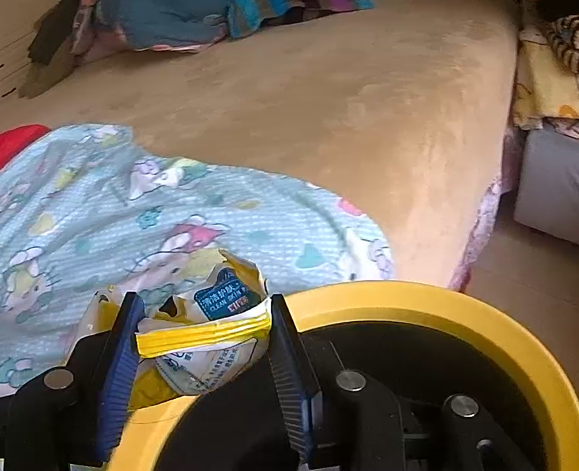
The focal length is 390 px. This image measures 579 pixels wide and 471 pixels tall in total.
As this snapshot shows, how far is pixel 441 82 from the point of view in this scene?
535 millimetres

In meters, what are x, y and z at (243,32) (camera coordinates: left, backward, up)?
(0.104, -0.954, 0.545)

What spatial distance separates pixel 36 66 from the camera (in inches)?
52.04

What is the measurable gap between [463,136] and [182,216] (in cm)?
41.2

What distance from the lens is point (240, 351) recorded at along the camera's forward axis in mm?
109

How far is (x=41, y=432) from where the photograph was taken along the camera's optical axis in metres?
0.06

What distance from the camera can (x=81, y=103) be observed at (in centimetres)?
93.1

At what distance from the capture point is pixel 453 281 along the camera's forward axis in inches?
24.99

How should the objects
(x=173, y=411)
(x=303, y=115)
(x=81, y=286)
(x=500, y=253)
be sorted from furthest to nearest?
(x=500, y=253) → (x=303, y=115) → (x=81, y=286) → (x=173, y=411)

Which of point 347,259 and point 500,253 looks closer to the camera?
point 347,259

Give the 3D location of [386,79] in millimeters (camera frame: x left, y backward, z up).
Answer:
(-159, -565, 236)

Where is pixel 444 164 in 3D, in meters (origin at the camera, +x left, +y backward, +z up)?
(-0.208, -0.484, 0.087)

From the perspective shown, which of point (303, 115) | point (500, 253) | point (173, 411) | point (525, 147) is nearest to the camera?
point (173, 411)

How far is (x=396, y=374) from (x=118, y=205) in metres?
0.34

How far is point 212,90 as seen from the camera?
71.6 cm

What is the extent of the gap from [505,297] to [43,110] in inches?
55.69

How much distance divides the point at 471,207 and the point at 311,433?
616 mm

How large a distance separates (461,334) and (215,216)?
0.24 metres

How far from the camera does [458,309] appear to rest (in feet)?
0.75

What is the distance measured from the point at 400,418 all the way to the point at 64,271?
0.38 meters

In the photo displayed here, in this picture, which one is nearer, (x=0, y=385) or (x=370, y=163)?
(x=0, y=385)

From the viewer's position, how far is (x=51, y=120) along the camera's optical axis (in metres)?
0.91

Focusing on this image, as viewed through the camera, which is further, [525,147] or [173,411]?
[525,147]
